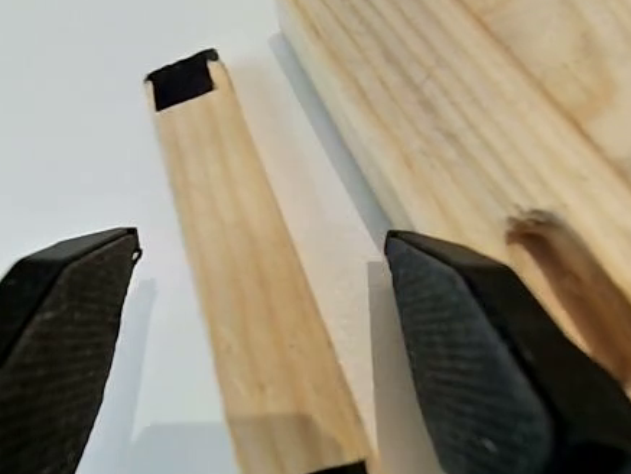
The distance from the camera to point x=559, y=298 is 9.3 centimetres.
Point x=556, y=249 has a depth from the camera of 9.6 centimetres.
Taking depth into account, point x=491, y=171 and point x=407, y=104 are 2.7 centimetres apart.
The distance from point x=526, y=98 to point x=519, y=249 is 3.8 centimetres.
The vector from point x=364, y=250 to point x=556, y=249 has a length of 4.3 centimetres.
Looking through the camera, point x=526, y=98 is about 11.0 centimetres away.
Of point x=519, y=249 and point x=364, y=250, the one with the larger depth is point x=364, y=250.
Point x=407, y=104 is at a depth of 11.4 centimetres.
